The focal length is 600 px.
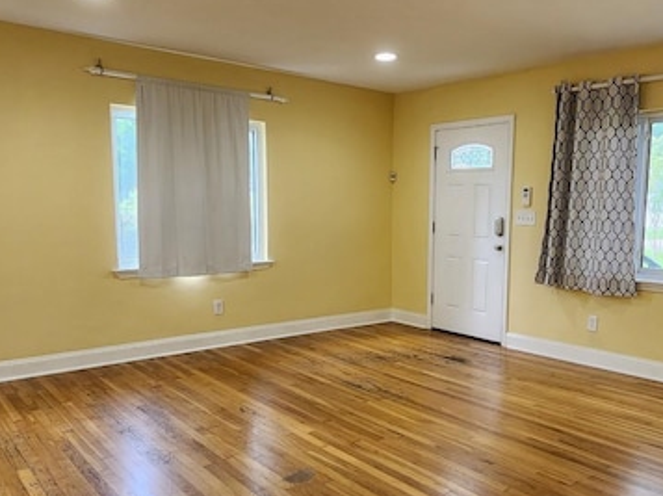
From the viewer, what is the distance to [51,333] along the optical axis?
4722 mm

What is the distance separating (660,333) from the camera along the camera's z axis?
167 inches

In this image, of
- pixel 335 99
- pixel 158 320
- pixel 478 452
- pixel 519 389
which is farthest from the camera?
pixel 335 99

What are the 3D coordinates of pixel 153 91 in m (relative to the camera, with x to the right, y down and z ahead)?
(-1.38, -1.22, 5.00)

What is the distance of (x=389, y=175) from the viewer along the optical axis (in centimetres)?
661

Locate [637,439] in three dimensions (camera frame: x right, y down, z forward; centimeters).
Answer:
(175, 109, 317)

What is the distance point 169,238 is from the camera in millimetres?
5140

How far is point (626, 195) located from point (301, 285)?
3130mm

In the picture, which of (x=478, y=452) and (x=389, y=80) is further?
(x=389, y=80)

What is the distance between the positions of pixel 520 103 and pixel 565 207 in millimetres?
1068

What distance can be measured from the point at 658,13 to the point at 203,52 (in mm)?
3415

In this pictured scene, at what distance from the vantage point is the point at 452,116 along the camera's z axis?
5.88m

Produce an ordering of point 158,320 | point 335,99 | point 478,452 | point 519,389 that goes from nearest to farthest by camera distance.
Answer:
1. point 478,452
2. point 519,389
3. point 158,320
4. point 335,99

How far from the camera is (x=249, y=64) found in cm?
546

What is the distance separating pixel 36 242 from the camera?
4621 millimetres

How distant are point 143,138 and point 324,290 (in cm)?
226

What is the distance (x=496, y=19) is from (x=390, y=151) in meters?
2.82

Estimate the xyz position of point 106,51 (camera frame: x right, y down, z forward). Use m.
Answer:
(-1.67, -1.47, 4.84)

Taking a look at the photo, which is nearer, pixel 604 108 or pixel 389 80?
pixel 604 108

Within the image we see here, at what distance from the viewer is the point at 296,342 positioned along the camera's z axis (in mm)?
5700

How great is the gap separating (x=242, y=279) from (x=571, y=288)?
2.94 metres

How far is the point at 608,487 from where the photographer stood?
2605 millimetres

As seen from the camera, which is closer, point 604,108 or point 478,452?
point 478,452
